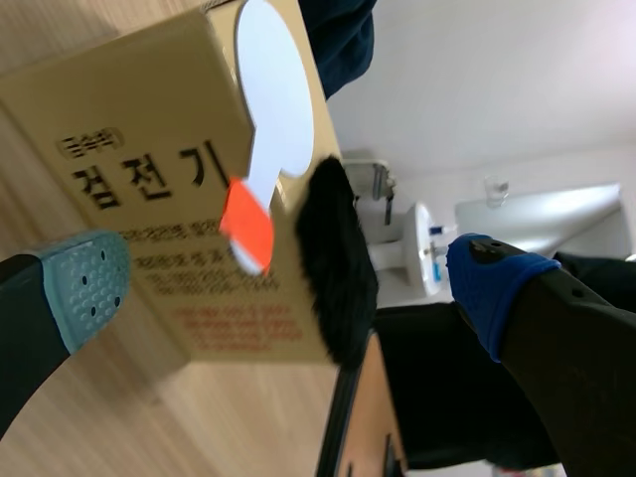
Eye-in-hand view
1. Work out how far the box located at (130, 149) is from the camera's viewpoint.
Its depth is about 15.3 cm.
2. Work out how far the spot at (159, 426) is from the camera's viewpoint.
Its depth is about 22.6 cm.
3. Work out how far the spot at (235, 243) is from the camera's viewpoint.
Its depth is about 11.2 cm.
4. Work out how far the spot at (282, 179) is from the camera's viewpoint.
Its depth is about 15.6 cm.
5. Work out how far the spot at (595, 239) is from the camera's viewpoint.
Its depth is about 266.1 cm.
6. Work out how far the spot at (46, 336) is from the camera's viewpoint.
Its depth is about 8.1 cm.
